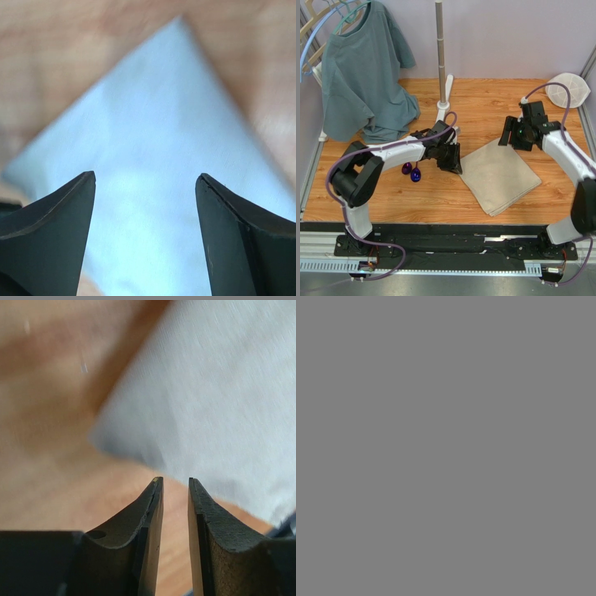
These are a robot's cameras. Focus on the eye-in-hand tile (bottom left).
**Tell me the sideways offset of the napkin near x=255, y=405 relative to the end effector. I need it in cm. Use a full sentence.**
The sideways correction needed to align the end effector with the napkin near x=255, y=405 is 5.9 cm to the right.

**How far in front of the end effector tip, along its axis, is the napkin near x=255, y=405 in cm? Use a full sentence.**
The napkin near x=255, y=405 lies ahead of the gripper tips, along the gripper axis, by 7.3 cm.

